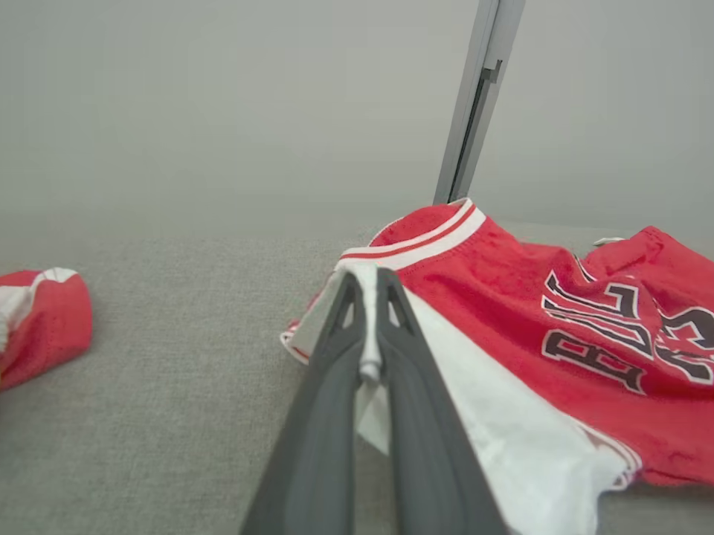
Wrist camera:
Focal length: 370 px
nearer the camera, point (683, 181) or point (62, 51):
Point (62, 51)
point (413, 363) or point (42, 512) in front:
Point (413, 363)
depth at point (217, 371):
20 centimetres
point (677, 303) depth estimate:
25 centimetres
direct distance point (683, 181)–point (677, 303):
65 centimetres
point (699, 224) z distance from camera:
75 centimetres
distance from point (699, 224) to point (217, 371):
102 centimetres
